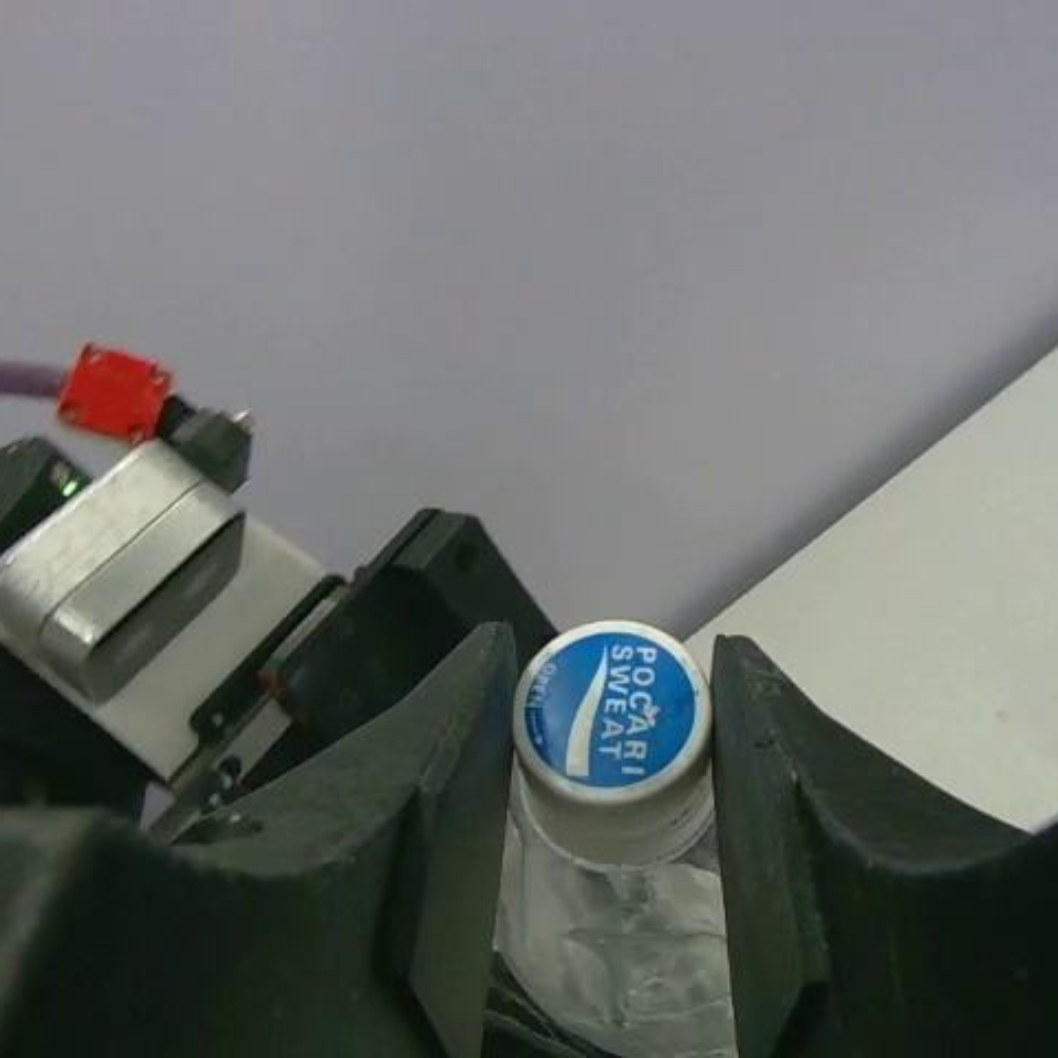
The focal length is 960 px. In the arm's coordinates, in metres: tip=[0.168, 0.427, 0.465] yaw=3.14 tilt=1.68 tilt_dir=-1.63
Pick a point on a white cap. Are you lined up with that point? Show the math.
White cap: pixel (609, 688)
Where the gripper would land if it went straight down: below the picture
Error right in the picture ≈ 0.007 m
Error up in the picture ≈ -0.020 m (measured parallel to the ground, though from here the point appears above the landing spot)
Picture right, in the arm's axes = (cos(yaw), sin(yaw)) = (cos(3.14), sin(3.14)) = (-1.000, 0.002)
Picture up, in the arm's axes = (-sin(yaw), cos(yaw)) = (-0.002, -1.000)
Move = error right * picture right + error up * picture up = 0.007 * (-1.000, 0.002) + (-0.020) * (-0.002, -1.000) = (-0.007, 0.020) m
New position = tip + move = (0.168, 0.427) + (-0.007, 0.020) = (0.161, 0.447) m
Length of the move = sqrt((-0.007)^2 + 0.020^2) = 0.021 m
Lined up (within 0.02 m)? 0.021 >= 0.02, so no
